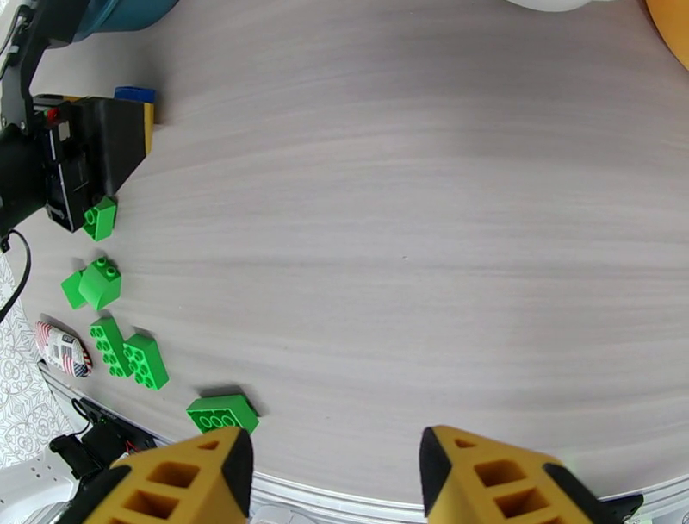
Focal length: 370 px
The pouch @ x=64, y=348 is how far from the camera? 35.4 cm.
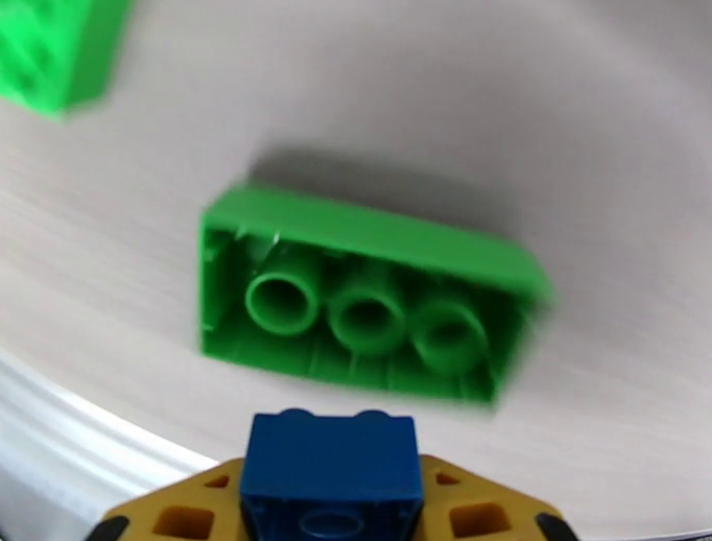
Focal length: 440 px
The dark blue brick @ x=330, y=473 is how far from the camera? 6.5 cm.
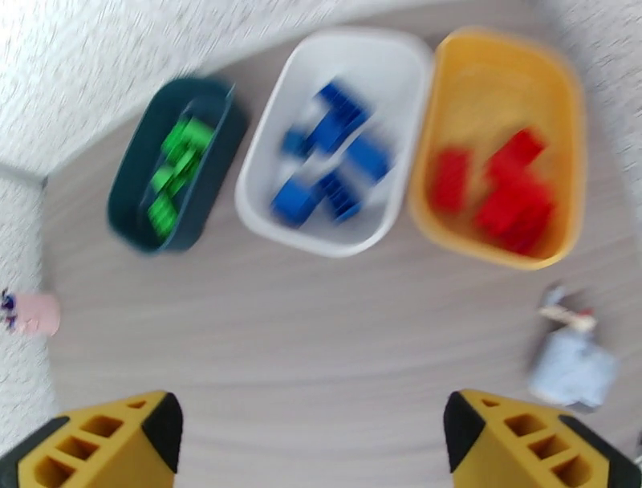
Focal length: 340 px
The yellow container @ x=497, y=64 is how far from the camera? 30.8 cm.
